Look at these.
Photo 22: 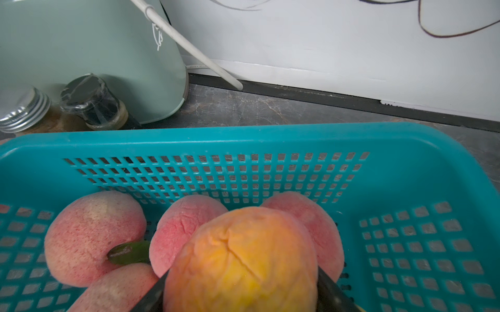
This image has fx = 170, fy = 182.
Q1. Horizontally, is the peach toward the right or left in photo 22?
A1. Left

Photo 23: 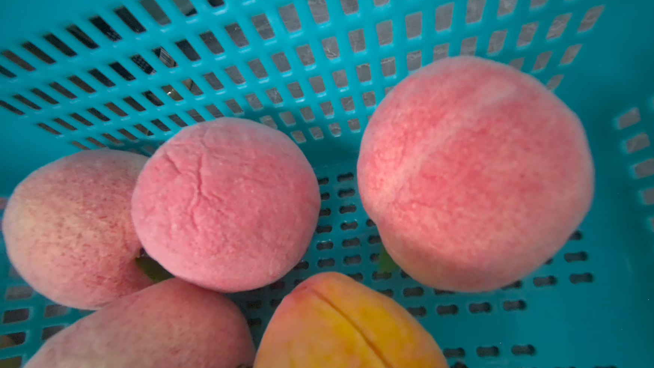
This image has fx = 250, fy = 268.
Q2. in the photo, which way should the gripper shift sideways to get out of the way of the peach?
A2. Left

